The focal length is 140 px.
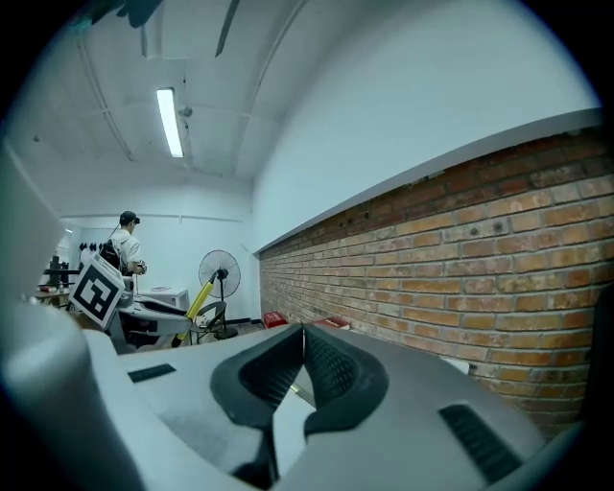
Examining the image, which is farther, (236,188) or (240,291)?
(236,188)

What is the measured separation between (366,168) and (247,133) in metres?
2.189

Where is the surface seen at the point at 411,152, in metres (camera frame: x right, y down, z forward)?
(0.346, -0.316, 0.371)

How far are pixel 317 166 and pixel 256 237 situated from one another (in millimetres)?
1700

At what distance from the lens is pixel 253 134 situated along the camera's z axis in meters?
1.802

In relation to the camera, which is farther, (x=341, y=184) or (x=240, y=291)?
(x=240, y=291)

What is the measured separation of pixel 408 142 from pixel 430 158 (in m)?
0.108

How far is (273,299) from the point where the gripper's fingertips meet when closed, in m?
1.940

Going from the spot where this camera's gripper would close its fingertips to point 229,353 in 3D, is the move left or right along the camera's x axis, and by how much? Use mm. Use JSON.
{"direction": "left", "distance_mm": 36}

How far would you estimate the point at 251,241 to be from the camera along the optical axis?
2.642 metres

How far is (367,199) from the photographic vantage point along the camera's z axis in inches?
25.07

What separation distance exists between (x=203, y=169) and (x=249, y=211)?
4.484 ft

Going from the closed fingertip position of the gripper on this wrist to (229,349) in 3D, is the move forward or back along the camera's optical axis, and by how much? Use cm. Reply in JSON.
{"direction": "back", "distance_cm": 3.9}

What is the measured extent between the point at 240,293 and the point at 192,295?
0.882 metres

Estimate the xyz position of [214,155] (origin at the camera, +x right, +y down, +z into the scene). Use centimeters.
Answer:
(-170.6, -169.1, 213.2)

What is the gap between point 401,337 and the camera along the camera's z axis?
0.493 m

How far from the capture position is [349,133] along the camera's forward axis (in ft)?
1.994

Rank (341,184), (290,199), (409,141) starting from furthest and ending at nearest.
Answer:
(290,199), (341,184), (409,141)

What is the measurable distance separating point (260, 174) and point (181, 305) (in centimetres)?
258.6

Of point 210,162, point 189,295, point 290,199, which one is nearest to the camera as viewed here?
point 290,199

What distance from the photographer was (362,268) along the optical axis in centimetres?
71.7

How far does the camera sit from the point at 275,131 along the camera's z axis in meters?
1.803

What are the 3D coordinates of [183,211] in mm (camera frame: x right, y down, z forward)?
(-2342, -688, 2217)

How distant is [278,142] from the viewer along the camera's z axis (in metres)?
1.615

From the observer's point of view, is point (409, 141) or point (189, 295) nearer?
point (409, 141)

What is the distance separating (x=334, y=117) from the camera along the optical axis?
0.702m

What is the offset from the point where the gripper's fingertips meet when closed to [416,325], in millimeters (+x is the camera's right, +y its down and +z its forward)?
(437, 253, 342)
